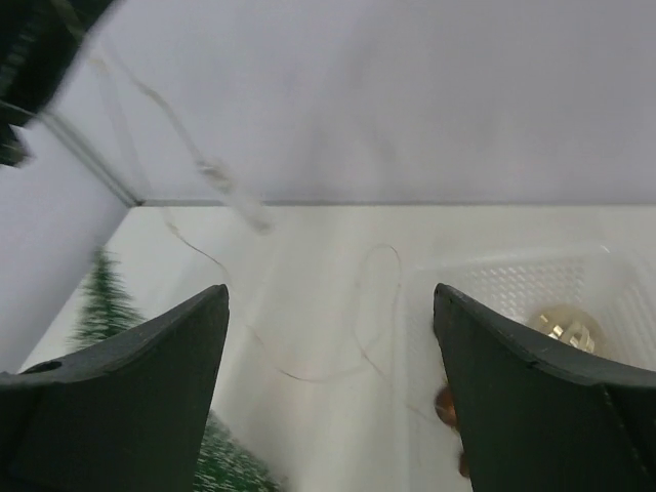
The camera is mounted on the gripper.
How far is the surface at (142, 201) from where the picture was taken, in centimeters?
98.2 cm
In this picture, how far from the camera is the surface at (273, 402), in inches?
21.9 in
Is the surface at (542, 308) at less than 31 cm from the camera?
no
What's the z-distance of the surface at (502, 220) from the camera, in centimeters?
62.8 cm
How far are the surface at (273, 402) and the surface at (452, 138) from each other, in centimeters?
45.5 cm
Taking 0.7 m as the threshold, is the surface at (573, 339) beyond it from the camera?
no
